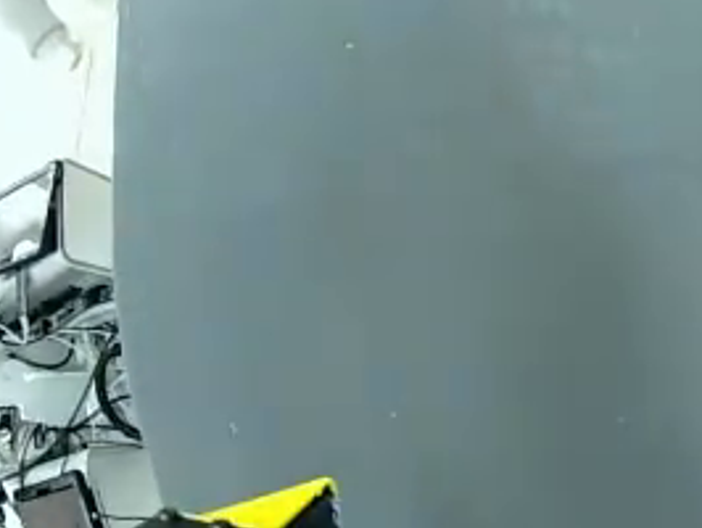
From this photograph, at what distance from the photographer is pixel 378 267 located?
24.4 cm

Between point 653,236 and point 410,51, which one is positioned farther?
point 410,51

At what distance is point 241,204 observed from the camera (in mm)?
277

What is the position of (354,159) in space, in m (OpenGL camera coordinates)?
(0.001, 0.048, -0.258)

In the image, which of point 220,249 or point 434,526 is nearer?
point 434,526

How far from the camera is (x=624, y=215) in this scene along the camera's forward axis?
209 millimetres

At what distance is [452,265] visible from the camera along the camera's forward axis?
23.2cm

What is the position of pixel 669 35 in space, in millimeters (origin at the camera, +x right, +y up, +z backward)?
(143, 112, -215)

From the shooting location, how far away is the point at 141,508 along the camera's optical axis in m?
0.900

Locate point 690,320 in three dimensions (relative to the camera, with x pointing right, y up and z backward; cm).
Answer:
(13.5, -2.3, -19.2)

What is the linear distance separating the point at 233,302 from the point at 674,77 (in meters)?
0.234

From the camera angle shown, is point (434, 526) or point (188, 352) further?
point (188, 352)

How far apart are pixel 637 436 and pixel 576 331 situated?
5.1 centimetres

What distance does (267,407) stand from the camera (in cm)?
25.3

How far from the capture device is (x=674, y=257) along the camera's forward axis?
0.198 m

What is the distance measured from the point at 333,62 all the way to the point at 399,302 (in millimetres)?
129

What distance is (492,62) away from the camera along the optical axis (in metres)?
0.243

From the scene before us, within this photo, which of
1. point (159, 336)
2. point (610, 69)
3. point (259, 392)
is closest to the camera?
point (610, 69)

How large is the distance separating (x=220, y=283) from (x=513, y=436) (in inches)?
6.17

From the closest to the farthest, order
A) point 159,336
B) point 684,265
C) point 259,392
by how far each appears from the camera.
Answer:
point 684,265, point 259,392, point 159,336

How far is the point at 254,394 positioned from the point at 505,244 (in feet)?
0.442

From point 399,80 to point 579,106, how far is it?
0.284 feet

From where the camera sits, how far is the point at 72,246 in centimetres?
97.8
